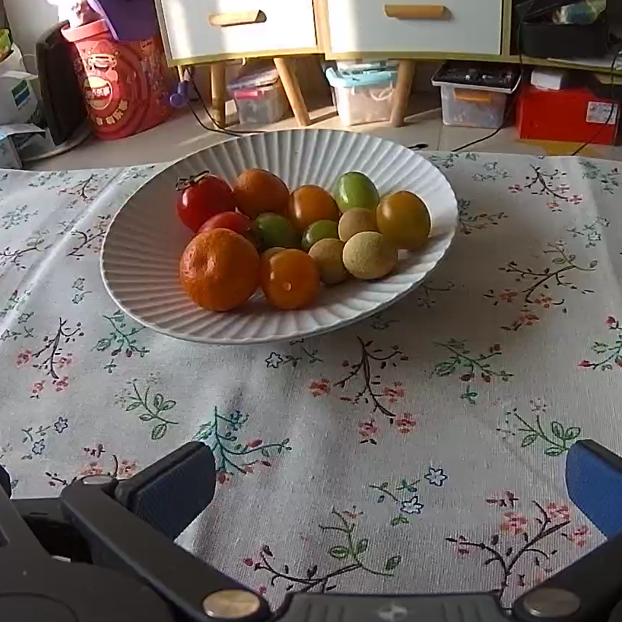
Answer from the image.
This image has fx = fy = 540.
**Ignore everything else; how wide is the large mandarin at (219, 268)? Measure in cm. Just the number.**
4.1

**Where along the depth axis is the floral cloth at (613, 334), counting from the camera? Measure in cm. Just the number.**
26.5

**What depth does the camera see the white ribbed bowl at (147, 231) at? Measure in cm. Just the number.**
30.5

**Let me know the depth of the large mandarin at (219, 268). Measure in cm. Just the number.**
24.6

